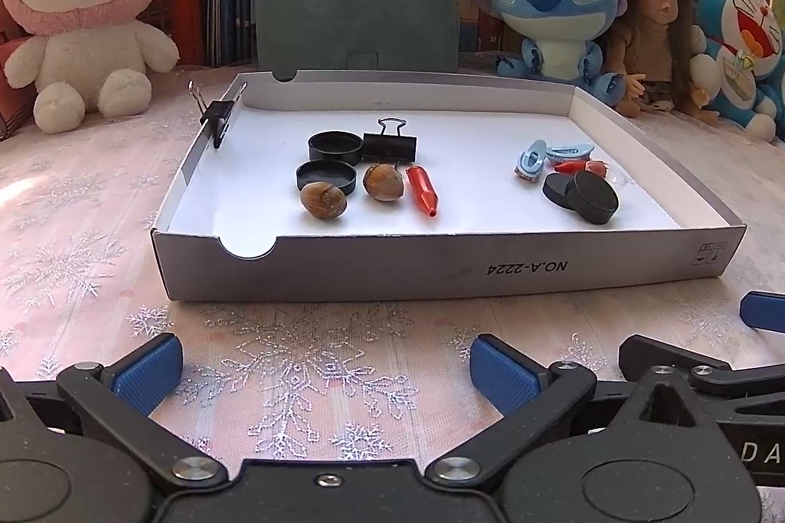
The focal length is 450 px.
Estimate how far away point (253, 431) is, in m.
0.129
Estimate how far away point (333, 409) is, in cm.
13.7
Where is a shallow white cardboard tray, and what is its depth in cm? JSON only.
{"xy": [451, 266], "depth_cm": 16.6}
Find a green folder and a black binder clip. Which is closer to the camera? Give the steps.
Green folder: at (355, 8), depth ≈ 41.7 cm
Black binder clip: at (389, 147), depth ≈ 26.8 cm
Comparison: 26.8 < 41.7
Closer to the camera: black binder clip
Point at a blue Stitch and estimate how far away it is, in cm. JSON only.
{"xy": [549, 11], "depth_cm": 37.7}
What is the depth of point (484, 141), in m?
0.306
